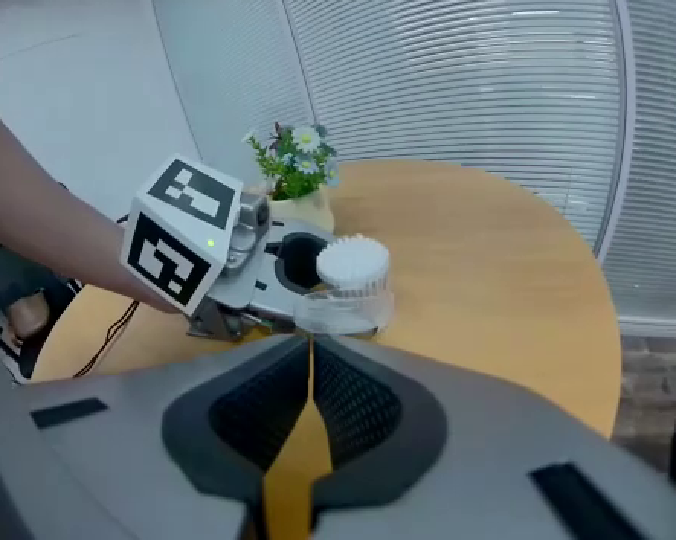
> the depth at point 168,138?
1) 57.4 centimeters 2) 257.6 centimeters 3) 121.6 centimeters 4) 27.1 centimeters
3
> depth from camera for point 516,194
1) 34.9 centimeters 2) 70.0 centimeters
1
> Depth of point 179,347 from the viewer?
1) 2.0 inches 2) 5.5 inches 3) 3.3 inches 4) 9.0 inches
4
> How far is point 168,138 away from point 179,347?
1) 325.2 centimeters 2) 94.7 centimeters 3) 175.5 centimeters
3
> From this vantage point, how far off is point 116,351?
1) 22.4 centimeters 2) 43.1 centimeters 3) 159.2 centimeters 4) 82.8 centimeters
1
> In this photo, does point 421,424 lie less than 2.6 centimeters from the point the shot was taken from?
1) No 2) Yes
1
